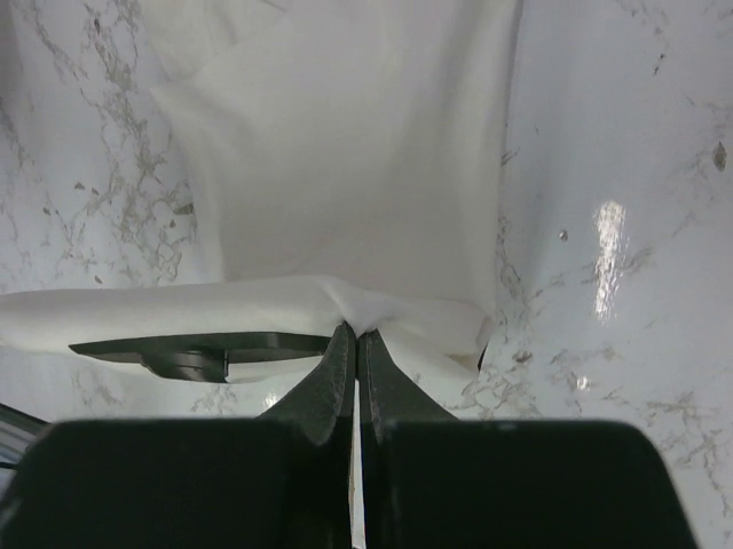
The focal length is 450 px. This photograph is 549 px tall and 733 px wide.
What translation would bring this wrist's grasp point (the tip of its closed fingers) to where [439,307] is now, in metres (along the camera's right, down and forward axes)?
(0.050, -0.001, 0.137)

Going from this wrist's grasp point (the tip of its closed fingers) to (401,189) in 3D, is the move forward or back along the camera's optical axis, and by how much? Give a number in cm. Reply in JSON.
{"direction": "forward", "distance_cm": 14.1}

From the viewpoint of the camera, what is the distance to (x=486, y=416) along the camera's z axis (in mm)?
315

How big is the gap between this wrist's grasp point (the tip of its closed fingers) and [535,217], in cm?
16.3

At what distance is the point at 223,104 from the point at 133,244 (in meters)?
0.165

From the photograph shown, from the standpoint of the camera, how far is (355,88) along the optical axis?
0.924ft

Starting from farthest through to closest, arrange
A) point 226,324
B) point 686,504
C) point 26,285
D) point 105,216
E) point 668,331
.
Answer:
point 26,285 → point 105,216 → point 686,504 → point 668,331 → point 226,324

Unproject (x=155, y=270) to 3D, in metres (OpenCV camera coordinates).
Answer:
(-0.189, -0.005, 0.403)

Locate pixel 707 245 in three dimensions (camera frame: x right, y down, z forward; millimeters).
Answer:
(180, -16, 233)

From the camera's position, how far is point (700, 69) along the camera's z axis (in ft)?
0.699

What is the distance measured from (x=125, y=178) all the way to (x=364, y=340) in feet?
1.125

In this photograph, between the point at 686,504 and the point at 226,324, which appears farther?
the point at 686,504

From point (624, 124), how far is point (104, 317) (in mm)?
266

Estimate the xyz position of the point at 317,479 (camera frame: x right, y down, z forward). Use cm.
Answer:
(-0.5, 2.2, 4.9)

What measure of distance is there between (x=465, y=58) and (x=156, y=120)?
0.243 metres

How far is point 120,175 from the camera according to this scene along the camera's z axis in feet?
1.261

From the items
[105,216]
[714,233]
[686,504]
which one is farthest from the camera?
[105,216]

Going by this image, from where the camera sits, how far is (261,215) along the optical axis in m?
0.339

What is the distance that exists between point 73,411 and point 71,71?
383 millimetres

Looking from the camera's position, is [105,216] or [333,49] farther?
[105,216]

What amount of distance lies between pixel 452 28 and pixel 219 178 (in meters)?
0.198

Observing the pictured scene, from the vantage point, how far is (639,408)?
27.2cm

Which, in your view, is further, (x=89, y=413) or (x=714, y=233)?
(x=89, y=413)

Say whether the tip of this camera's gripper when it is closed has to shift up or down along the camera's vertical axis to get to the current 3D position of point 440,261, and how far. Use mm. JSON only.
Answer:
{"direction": "up", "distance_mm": 30}

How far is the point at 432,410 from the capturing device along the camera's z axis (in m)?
0.082

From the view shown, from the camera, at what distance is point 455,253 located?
288 mm

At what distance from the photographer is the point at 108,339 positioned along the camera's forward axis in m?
0.182
